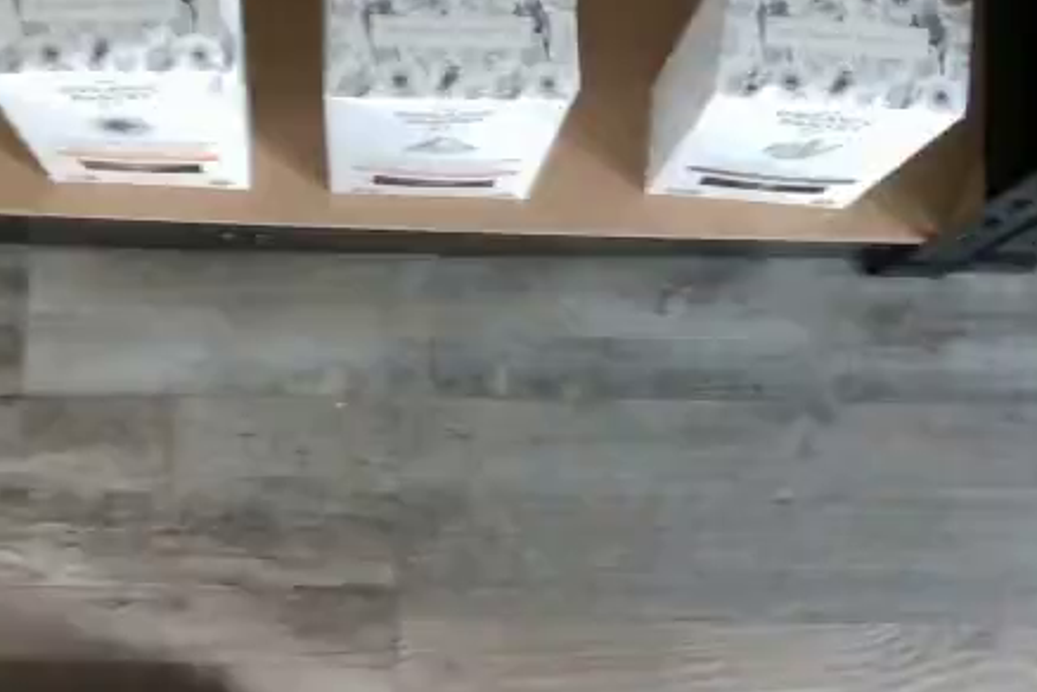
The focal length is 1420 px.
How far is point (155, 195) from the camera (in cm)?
86.7
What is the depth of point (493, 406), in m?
0.926
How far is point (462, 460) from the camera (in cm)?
92.3
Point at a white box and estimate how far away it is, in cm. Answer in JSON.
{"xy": [451, 65], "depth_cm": 68.6}
